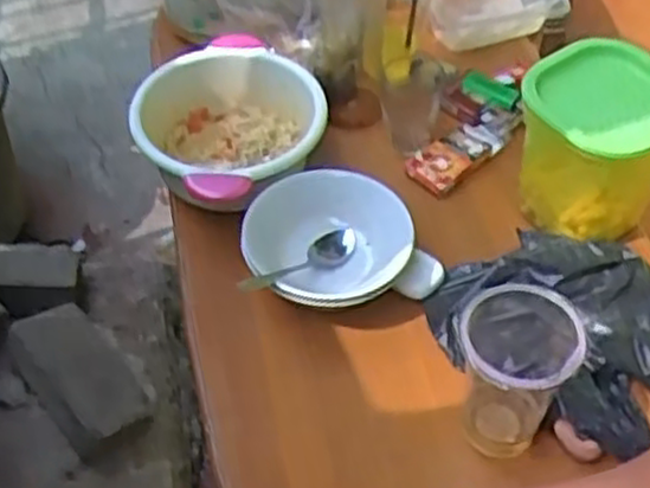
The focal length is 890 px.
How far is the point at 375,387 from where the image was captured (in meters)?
0.778

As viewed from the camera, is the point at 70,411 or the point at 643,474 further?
the point at 70,411

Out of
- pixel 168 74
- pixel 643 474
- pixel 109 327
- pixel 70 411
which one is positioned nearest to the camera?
pixel 643 474

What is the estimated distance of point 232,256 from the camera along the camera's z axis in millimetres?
861

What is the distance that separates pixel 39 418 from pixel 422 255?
0.555 meters

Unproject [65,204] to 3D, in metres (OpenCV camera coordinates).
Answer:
(-0.442, -0.068, 1.499)

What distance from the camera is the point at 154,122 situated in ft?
3.165

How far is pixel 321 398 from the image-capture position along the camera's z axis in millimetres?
762

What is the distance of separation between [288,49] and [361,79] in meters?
0.103

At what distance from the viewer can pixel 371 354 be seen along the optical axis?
2.633 feet

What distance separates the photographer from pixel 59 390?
1.070 meters

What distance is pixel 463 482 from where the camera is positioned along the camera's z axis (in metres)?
0.732

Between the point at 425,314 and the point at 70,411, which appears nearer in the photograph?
the point at 425,314

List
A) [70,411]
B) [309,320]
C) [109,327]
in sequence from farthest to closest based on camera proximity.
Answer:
[109,327], [70,411], [309,320]

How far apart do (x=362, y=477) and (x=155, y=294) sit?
0.705 meters

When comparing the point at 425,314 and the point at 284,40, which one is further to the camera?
the point at 284,40

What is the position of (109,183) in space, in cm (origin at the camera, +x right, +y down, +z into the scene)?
(-38.2, -10.8, 156.3)

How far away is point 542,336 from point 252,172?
306mm

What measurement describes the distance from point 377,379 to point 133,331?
589mm

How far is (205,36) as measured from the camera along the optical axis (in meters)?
1.033

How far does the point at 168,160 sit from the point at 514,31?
49.7 cm

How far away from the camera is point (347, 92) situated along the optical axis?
1.065m

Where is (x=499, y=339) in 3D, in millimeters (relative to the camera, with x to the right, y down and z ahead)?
(154, 84, 795)
